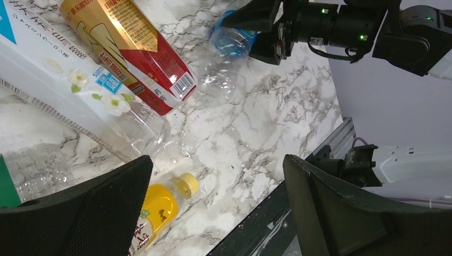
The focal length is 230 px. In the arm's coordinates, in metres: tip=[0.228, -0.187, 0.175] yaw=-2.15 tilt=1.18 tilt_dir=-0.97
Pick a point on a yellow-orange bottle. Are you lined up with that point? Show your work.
Yellow-orange bottle: pixel (154, 210)
Spot straight below the gripper: (124, 162)
Gap right in the image: about 0.016 m
Gap up in the image: about -0.050 m
Image right, in the arm's axes = (cos(yaw), sin(yaw)) = (cos(-2.15), sin(-2.15)) = (-0.547, -0.837)
Image up, in the arm's axes = (-sin(yaw), cos(yaw)) = (0.837, -0.547)
Move = gap right * image right + gap up * image up = 0.016 * (-0.547, -0.837) + (-0.050) * (0.837, -0.547) = (-0.051, 0.014) m
New position = tip + move = (0.228, -0.187) + (-0.051, 0.014) = (0.177, -0.173) m
Length of the move = sqrt((-0.051)^2 + 0.014^2) = 0.053 m
Lined up (within 0.02 m)? 0.053 >= 0.02, so no
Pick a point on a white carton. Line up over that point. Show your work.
White carton: pixel (42, 90)
Spot straight below the gripper: (124, 162)
Gap right in the image: about -0.086 m
Gap up in the image: about 0.056 m
Image right, in the arm's axes = (cos(yaw), sin(yaw)) = (cos(-2.15), sin(-2.15)) = (-0.547, -0.837)
Image up, in the arm's axes = (-sin(yaw), cos(yaw)) = (0.837, -0.547)
Move = gap right * image right + gap up * image up = -0.086 * (-0.547, -0.837) + 0.056 * (0.837, -0.547) = (0.094, 0.041) m
New position = tip + move = (0.228, -0.187) + (0.094, 0.041) = (0.322, -0.146) m
Length of the move = sqrt(0.094^2 + 0.041^2) = 0.103 m
Already lined up (within 0.02 m)? 0.103 >= 0.02, so no
